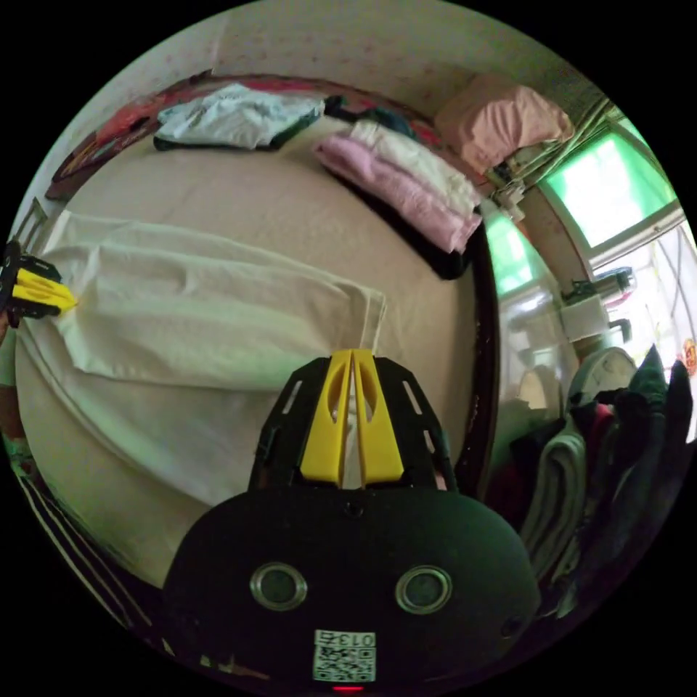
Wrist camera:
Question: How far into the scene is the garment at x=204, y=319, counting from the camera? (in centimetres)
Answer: 15.8 cm

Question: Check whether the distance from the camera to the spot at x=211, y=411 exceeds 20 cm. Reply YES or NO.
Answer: NO

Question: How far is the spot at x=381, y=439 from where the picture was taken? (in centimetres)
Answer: 6.9 cm

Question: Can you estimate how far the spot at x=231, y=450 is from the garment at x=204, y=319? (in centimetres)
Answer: 12.0 cm

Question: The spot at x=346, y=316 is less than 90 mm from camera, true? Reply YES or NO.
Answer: NO

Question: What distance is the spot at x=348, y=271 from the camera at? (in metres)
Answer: 0.221 m

